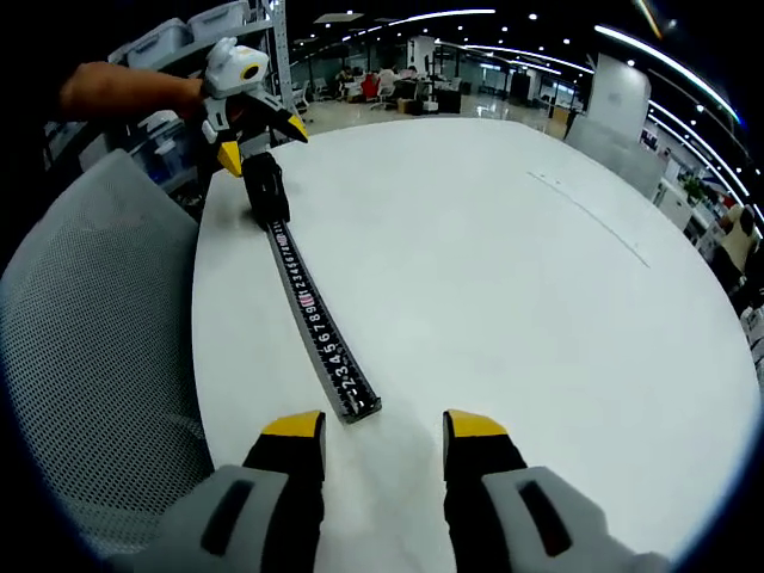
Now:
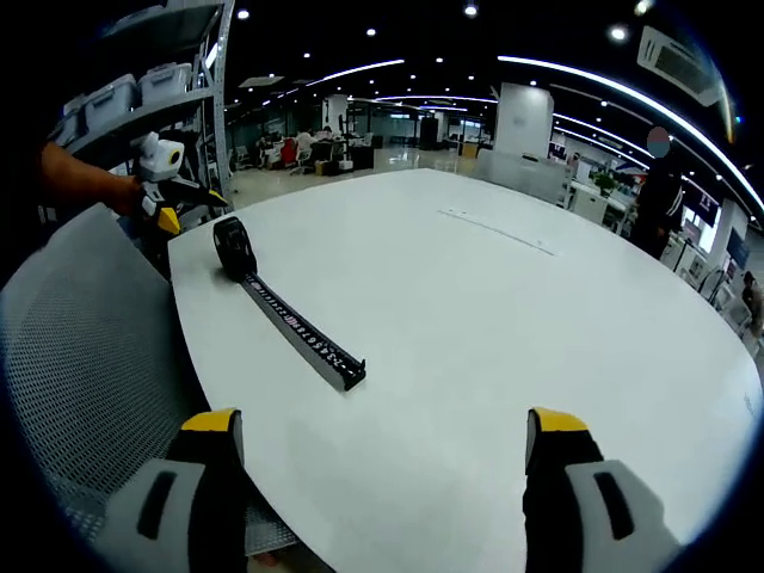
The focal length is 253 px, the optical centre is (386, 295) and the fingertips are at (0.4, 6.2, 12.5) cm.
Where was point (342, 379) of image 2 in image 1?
[345, 410]
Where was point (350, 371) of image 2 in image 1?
[361, 401]
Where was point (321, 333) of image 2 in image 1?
[337, 330]
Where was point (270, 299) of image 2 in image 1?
[292, 261]
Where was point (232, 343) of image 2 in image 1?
[236, 315]
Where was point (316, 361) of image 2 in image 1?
[322, 371]
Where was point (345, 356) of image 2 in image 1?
[359, 376]
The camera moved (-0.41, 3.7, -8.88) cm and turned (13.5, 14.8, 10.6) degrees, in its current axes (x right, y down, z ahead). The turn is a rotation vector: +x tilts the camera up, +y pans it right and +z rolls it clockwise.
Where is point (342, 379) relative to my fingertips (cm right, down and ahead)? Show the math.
In image 1: (345, 410)
Lens distortion: small
Corrected for the turn = (345, 410) rotated by (-13.5, -14.8, -10.6) degrees = (295, 520)
Disparity in y = 520 - 379 = 141 px
Pixels from centre = 520 - 295 = 225 px
Depth = (focal length * move down - pixels from centre * move ahead) / disparity = (253 * 3.7 - 225 * (-8.88)) / 141 = (936.1 - (-1998)) / 141 = 2934.1 / 141 = 20.8 cm
Right of the camera ≈ -3.8 cm
Down from the camera ≈ 7.2 cm
Offset = (right, down, depth) - fingertips = (-3.8, 7.2, 20.8) - (0.4, 6.2, 12.5) = (-4.2, 1.0, 8.3) cm
If I closed now, would that point be between the fingertips? no
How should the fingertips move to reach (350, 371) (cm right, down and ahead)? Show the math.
In image 1: (361, 401)
Lens distortion: small
Corrected for the turn = (361, 401) rotated by (-13.5, -14.8, -10.6) degrees = (314, 500)
Disparity in y = 500 - 371 = 129 px
Pixels from centre = 500 - 295 = 205 px
Depth = (focal length * move down - pixels from centre * move ahead) / disparity = (253 * 3.7 - 205 * (-8.88)) / 129 = (936.1 - (-1820.4)) / 129 = 2756.5 / 129 = 21.4 cm
Right of the camera ≈ -3.1 cm
Down from the camera ≈ 6.7 cm
Offset = (right, down, depth) - fingertips = (-3.1, 6.7, 21.4) - (0.4, 6.2, 12.5) = (-3.5, 0.5, 8.9) cm
If I closed now, would that point be between the fingertips? no
